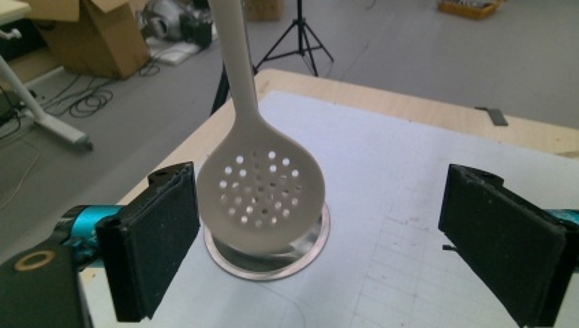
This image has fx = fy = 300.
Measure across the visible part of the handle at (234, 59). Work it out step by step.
Actual span ≈ 1.6 cm
Edge pixels: (224, 61), (248, 57)
Apparent span = √((248 - 224)² + (61 - 57)²) = 24 px
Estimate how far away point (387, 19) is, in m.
2.449
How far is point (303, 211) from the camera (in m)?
0.247
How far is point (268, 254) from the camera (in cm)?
31.7
